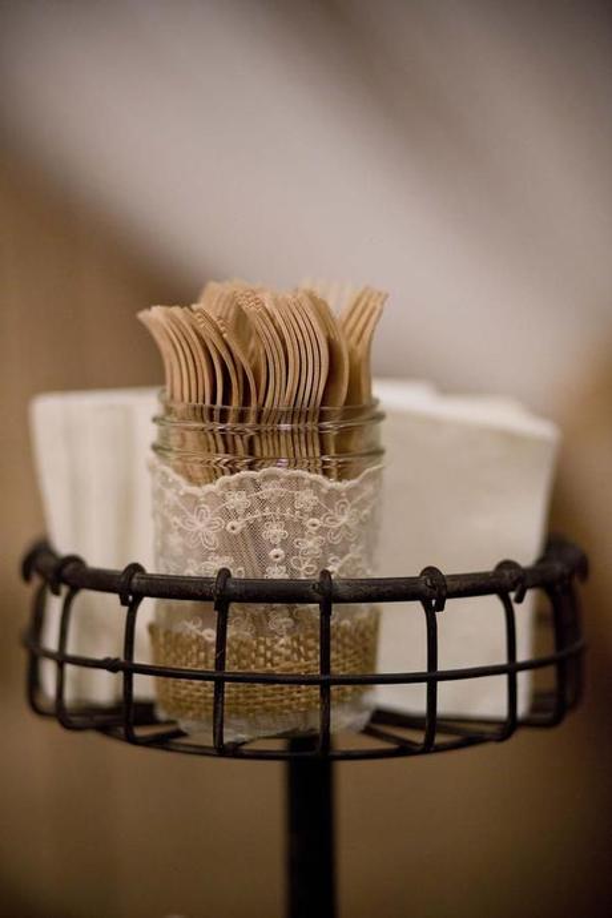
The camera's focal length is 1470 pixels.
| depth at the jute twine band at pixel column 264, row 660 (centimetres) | 54 |
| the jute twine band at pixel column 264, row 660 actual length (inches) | 3 |
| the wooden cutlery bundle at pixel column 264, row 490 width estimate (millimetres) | 83 |
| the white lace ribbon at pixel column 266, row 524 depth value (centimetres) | 54 |
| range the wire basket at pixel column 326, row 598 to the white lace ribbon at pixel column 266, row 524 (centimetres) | 4 |
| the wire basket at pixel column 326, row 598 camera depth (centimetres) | 52 |
